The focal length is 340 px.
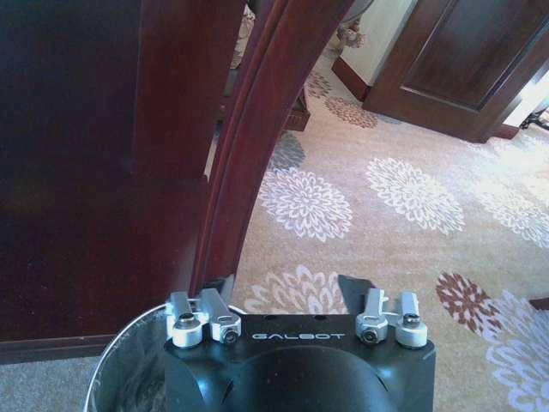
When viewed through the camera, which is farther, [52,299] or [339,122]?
[339,122]

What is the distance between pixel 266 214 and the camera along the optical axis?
100.5 centimetres

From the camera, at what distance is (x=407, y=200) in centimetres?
131.1

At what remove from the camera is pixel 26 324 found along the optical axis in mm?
542

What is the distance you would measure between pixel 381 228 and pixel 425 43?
1.10 metres

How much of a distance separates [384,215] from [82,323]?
97.0 cm

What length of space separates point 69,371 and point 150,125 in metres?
0.50

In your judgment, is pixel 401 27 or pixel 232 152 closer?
pixel 232 152

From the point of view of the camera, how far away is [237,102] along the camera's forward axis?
15.08 inches

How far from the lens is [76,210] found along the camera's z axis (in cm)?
70.1

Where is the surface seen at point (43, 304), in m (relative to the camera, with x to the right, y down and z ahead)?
(-0.388, 0.165, 0.568)

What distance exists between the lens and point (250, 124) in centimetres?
40.4

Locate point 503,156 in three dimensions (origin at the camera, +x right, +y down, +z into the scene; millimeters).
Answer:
(1428, -314, 2045)

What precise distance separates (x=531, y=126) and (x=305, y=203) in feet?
9.03

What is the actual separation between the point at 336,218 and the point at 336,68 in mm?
1466

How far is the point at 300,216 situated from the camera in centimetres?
104.7

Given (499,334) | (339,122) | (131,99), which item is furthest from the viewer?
(339,122)

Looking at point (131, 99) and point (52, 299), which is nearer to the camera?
point (52, 299)

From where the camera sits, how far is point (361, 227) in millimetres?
1100

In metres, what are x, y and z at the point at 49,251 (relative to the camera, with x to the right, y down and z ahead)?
(-0.418, 0.083, 0.628)

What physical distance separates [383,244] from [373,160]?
1.705 ft

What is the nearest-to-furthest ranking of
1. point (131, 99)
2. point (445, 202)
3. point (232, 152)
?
point (232, 152), point (131, 99), point (445, 202)

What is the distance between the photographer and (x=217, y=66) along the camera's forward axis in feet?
2.25
